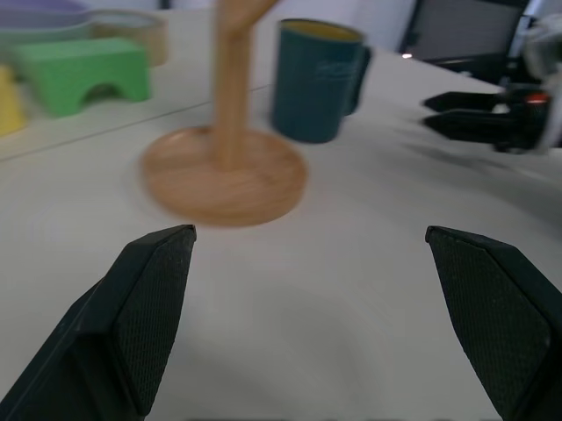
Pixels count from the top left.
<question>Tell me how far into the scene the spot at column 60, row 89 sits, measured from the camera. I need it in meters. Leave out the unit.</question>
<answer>0.299</answer>
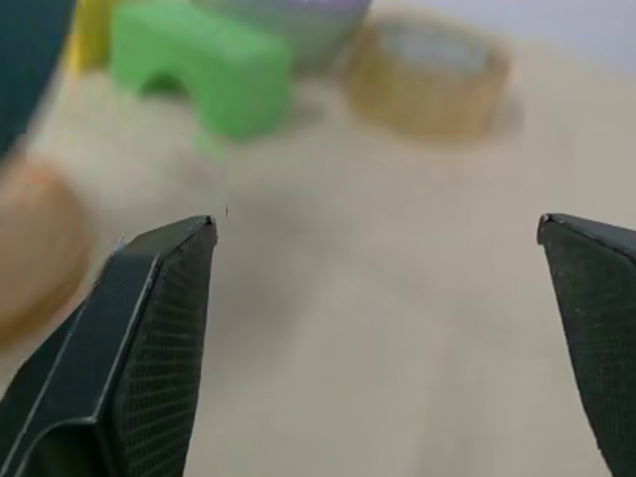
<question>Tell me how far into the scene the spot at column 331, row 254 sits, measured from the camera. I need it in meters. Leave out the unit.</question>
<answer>0.300</answer>
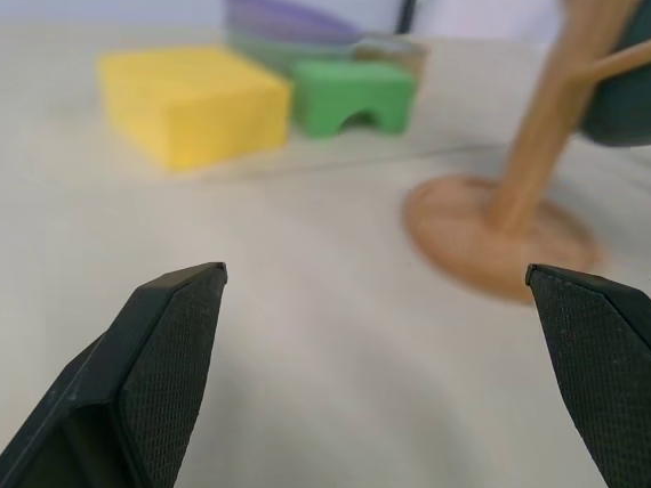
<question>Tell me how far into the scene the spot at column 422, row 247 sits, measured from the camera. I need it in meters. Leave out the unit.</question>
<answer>0.268</answer>
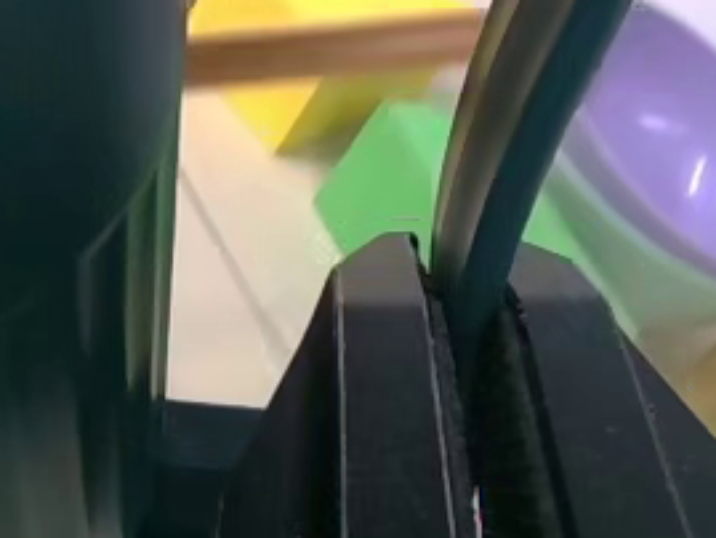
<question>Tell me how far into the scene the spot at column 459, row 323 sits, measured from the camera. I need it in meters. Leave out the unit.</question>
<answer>0.080</answer>
